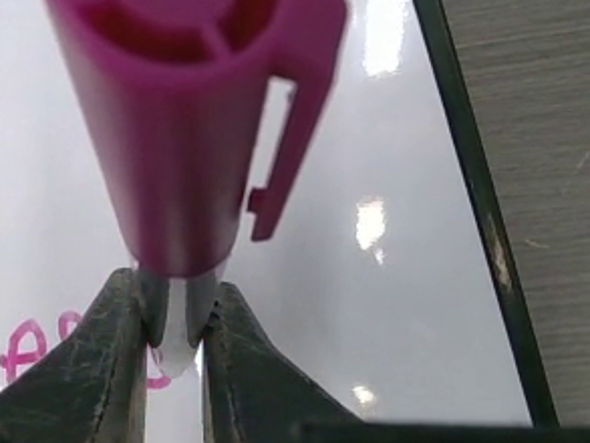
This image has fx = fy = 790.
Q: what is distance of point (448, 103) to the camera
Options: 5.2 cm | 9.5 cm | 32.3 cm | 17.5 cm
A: 17.5 cm
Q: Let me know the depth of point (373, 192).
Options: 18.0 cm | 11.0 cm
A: 18.0 cm
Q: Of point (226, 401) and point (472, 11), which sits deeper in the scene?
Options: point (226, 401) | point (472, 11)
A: point (472, 11)
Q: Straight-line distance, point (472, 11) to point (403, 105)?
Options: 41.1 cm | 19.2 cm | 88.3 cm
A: 19.2 cm
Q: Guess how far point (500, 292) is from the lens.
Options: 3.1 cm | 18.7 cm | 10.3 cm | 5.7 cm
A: 18.7 cm
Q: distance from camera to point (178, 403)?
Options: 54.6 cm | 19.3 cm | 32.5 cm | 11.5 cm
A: 19.3 cm
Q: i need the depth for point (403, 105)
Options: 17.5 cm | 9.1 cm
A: 17.5 cm
